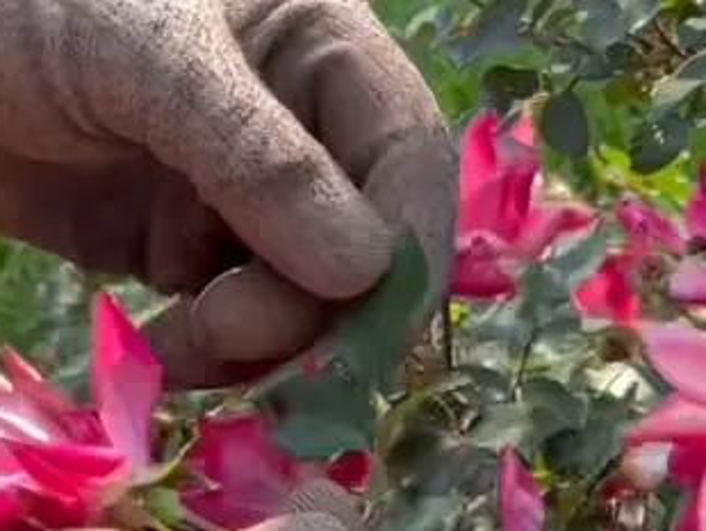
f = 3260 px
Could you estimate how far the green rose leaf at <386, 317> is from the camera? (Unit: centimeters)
72.6

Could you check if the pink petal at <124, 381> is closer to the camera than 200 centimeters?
yes

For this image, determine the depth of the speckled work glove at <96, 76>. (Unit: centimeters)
81.4

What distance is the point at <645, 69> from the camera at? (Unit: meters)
0.924

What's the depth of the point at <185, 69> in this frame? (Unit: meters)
0.788

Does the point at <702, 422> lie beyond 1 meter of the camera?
no

